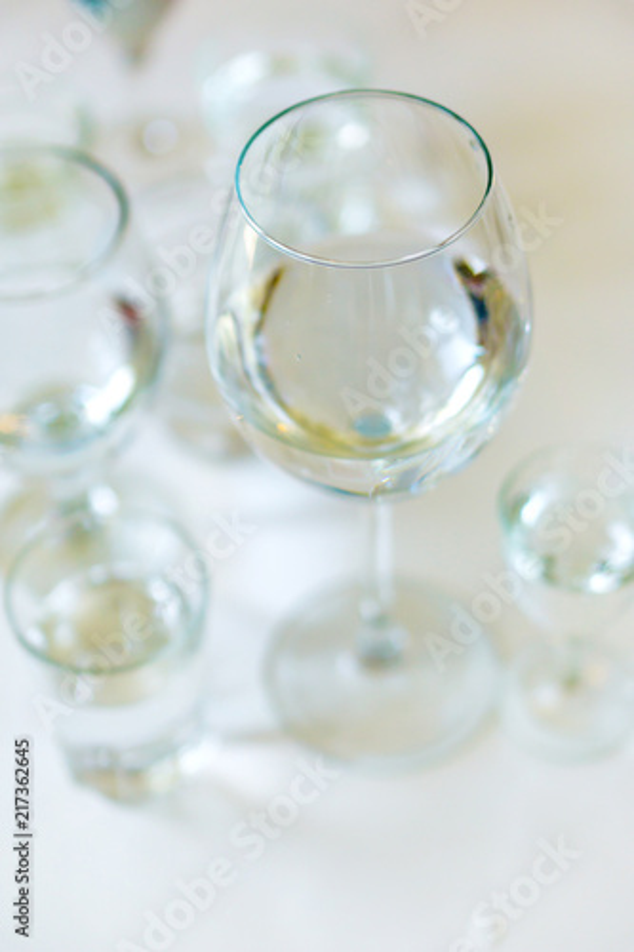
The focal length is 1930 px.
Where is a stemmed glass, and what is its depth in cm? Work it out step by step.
Pixel: (370, 387)
Opposite edges: (364, 90), (381, 758)
Apparent size = √((381 - 364)² + (758 - 90)²) = 668 px
Physical size ≈ 18.6 cm
Distance from the camera = focal length · physical size / apparent size = 1930 · 18.6 / 668 = 53.7 cm
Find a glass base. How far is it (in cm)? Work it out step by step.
Pixel: (381, 680)
Opposite edges: (267, 678), (495, 678)
Apparent size = 495 - 267 = 228 px
Physical size ≈ 7.2 cm
Distance from the camera = focal length · physical size / apparent size = 1930 · 7.2 / 228 = 60.9 cm
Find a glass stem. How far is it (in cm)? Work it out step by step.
Pixel: (377, 591)
Opposite edges: (376, 501), (379, 665)
Apparent size = √((379 - 376)² + (665 - 501)²) = 164 px
Physical size ≈ 5.2 cm
Distance from the camera = focal length · physical size / apparent size = 1930 · 5.2 / 164 = 61.2 cm
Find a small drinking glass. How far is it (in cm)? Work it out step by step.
Pixel: (117, 648)
Opposite edges: (90, 515), (143, 793)
Apparent size = √((143 - 90)² + (793 - 515)²) = 283 px
Physical size ≈ 8.6 cm
Distance from the camera = focal length · physical size / apparent size = 1930 · 8.6 / 283 = 58.7 cm
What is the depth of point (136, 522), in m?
0.61
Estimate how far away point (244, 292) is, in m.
0.53
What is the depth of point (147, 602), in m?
0.60
